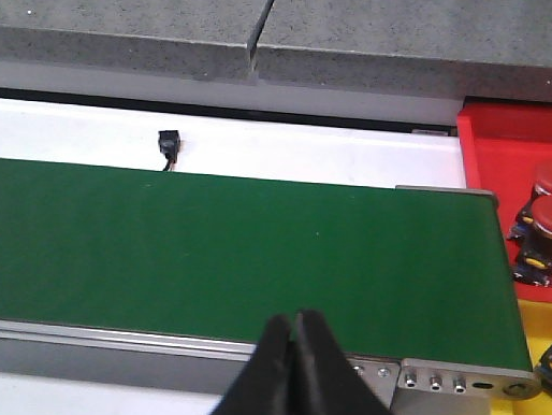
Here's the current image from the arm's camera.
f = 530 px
Operator: what depth is the spot at (30, 27) at
Robot: Roughly 0.561 m from the viewpoint.
Operator: Depth estimate for the spot at (184, 42), please.
Robot: 0.537 m.
Operator: How do the spot at (282, 43) and the spot at (319, 255) compare, which is closer to the camera?
Robot: The spot at (319, 255) is closer.
Operator: i need the depth for the spot at (221, 301)
Robot: Somewhere near 0.342 m.
Operator: Estimate depth: the spot at (467, 287).
Robot: Roughly 0.346 m.
Operator: If you stretched a string from the spot at (282, 43) straight to the spot at (184, 42), how long would it be?
Robot: My estimate is 0.099 m.
Operator: Distance between the spot at (221, 301) and the spot at (30, 27) please
Robot: Around 0.396 m.
Operator: I'm wondering how far the spot at (319, 255) is from the spot at (467, 287).
Robot: Around 0.100 m.
